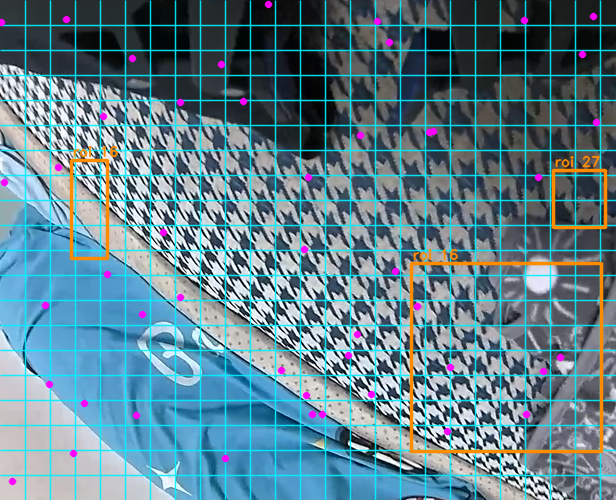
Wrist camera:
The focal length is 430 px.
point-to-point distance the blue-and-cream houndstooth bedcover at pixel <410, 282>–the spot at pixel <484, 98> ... 13.3 cm
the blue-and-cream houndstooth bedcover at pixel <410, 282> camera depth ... 27.5 cm
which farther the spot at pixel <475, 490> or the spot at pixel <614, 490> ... The spot at pixel <475, 490>
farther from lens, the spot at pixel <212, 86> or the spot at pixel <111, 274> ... The spot at pixel <111, 274>
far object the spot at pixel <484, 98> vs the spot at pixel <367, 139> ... The spot at pixel <367, 139>
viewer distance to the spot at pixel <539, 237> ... 18.0 cm
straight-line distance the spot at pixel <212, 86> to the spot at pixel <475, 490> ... 47.5 cm
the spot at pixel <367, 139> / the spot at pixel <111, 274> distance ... 31.9 cm
